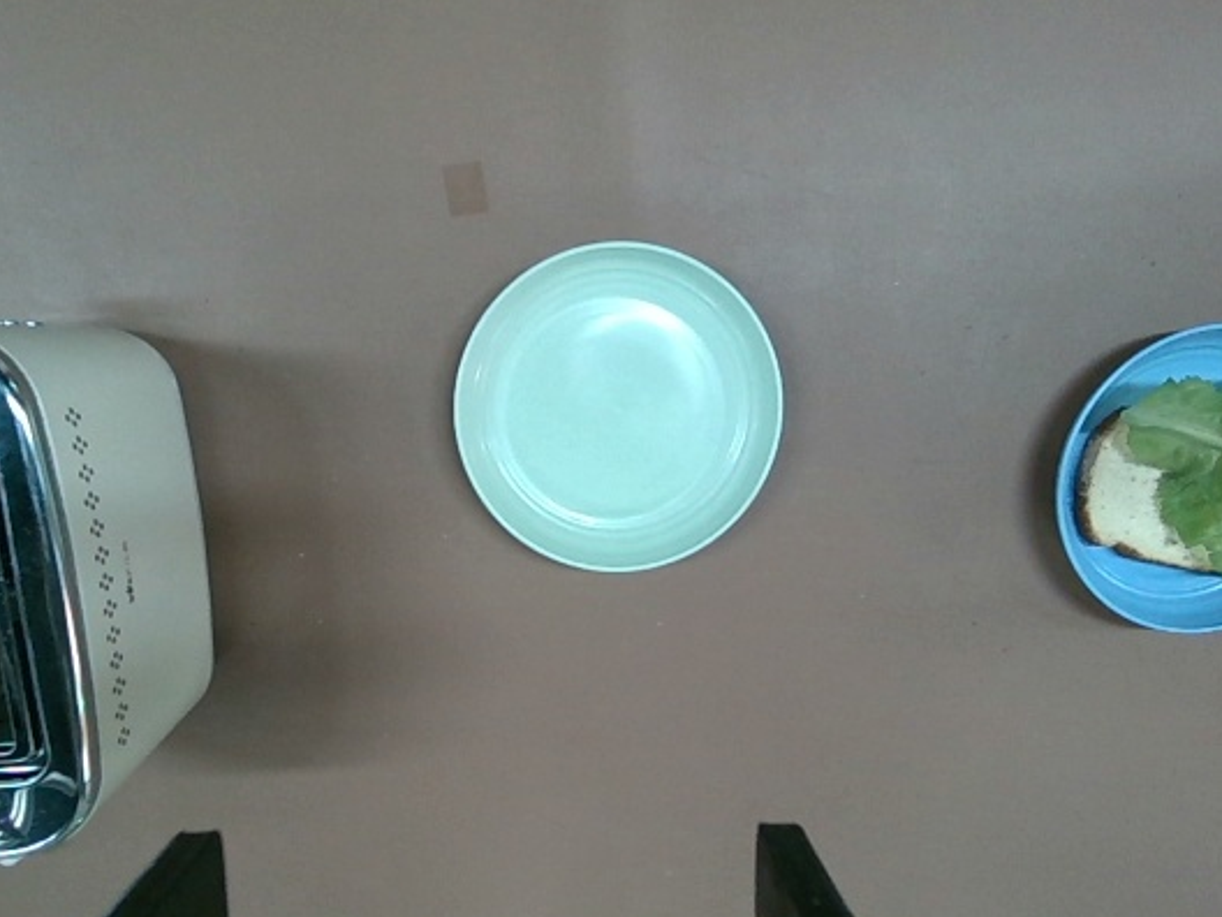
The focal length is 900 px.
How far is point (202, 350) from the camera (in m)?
0.55
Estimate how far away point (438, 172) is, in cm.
53.6
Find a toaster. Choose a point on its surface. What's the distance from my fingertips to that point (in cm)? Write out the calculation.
Where the fingertips would meet: pixel (497, 847), depth ~ 16.4 cm
Toaster: pixel (109, 570), depth ~ 43.1 cm
Forward = object depth - fingertip depth = 43.1 - 16.4 = 26.7 cm
Right of the fingertips ~ -20.4 cm
Down from the fingertips ~ -3.2 cm
Total distance = sqrt(forward**2 + right**2 + down**2) = sqrt(26.7**2 + (-20.4)**2 + (-3.2)**2) = 33.8 cm
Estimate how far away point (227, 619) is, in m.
0.58
